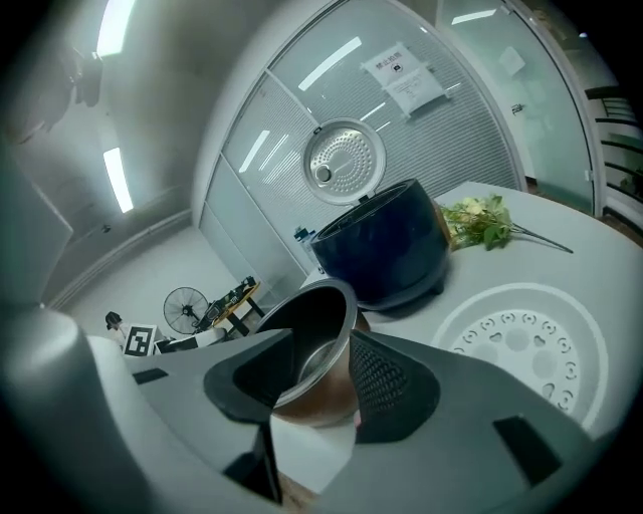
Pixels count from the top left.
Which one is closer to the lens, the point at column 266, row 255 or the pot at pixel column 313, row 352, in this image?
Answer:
the pot at pixel column 313, row 352
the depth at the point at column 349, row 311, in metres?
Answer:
Roughly 0.168 m from the viewpoint.
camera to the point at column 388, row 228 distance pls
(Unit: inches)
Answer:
Around 8.1 in.
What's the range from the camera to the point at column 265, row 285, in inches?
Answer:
Somewhere near 100.0 in.
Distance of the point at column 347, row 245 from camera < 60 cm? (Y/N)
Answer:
Y
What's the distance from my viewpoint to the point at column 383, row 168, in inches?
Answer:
Estimated at 14.4 in.
